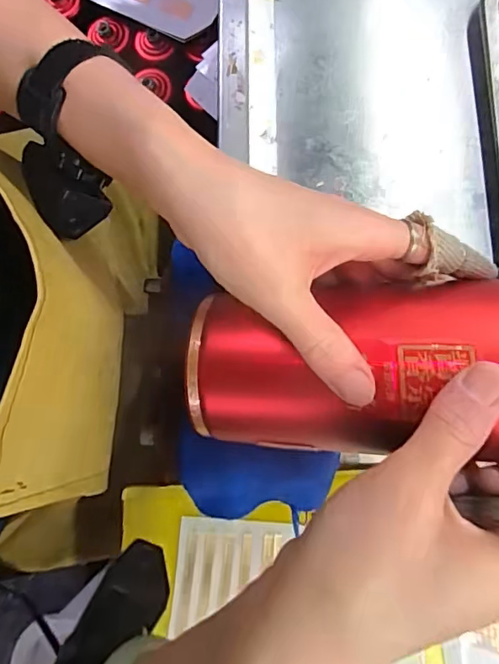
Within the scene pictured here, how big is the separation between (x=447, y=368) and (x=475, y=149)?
8.31 inches

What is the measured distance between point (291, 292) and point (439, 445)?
0.261ft

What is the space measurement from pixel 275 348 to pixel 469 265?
10.7 cm

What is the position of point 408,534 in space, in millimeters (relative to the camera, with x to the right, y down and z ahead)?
(56, 63, 191)

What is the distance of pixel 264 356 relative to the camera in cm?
26.1

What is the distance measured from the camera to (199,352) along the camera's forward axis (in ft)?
0.884

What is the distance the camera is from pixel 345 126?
1.120 ft

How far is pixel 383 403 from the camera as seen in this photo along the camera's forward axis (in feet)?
0.751

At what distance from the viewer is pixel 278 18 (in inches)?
13.34

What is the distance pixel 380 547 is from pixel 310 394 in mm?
79

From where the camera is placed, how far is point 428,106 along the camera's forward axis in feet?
1.100

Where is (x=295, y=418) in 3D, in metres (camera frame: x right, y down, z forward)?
(0.024, 0.036, 0.259)

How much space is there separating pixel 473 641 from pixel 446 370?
225 mm

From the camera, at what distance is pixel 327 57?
0.339 m

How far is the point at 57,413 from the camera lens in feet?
0.759

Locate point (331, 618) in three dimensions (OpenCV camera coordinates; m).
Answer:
(0.028, 0.087, 0.191)

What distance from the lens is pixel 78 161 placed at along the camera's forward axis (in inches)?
10.46
